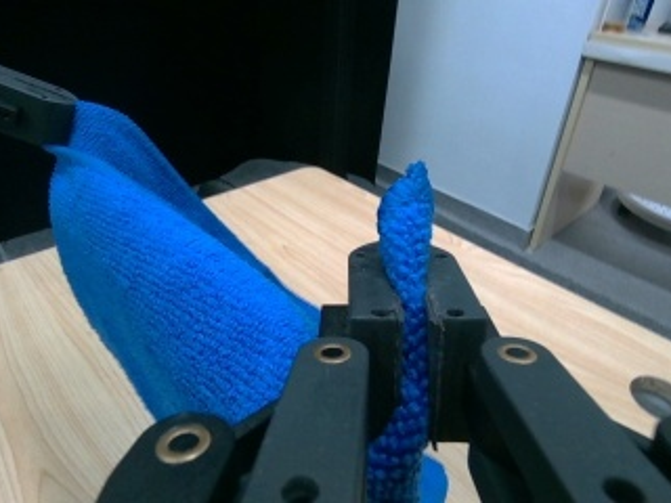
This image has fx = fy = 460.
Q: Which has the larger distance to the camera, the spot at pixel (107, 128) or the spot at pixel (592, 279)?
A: the spot at pixel (592, 279)
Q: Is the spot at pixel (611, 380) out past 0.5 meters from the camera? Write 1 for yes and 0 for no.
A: 0
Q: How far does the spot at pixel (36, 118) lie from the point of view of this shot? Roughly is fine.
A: 0.21 meters
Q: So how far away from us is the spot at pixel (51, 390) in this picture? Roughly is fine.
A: 0.36 meters
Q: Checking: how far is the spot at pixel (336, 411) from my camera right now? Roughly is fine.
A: 0.06 meters
